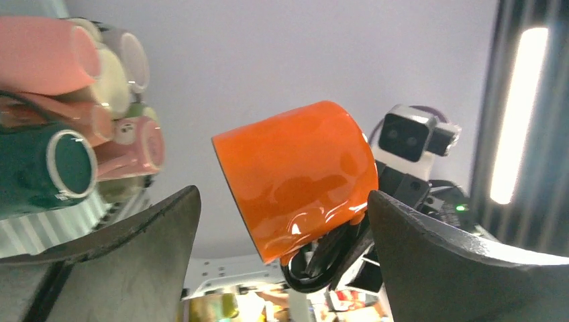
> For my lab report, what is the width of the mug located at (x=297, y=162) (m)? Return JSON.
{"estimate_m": 0.084}
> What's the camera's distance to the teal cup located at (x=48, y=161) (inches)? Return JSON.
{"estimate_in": 9.8}
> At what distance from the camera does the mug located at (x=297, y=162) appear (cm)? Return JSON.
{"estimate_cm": 16.2}
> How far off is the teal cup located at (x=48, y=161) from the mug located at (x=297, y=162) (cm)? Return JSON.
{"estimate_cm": 23.0}
